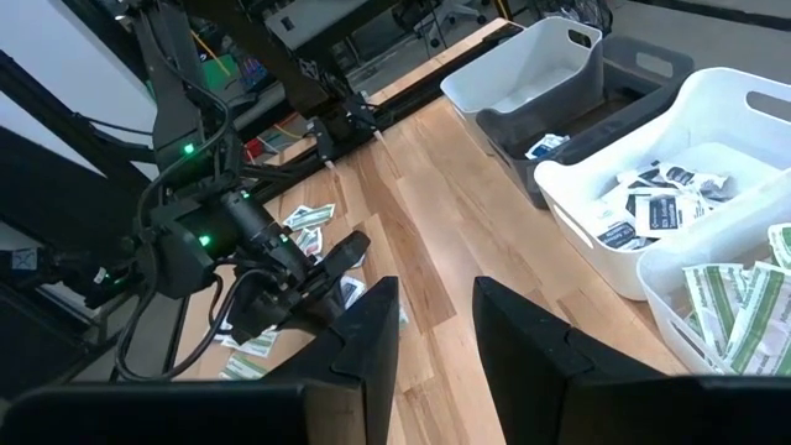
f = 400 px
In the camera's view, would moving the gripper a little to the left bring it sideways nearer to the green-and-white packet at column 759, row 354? no
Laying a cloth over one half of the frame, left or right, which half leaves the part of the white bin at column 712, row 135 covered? right
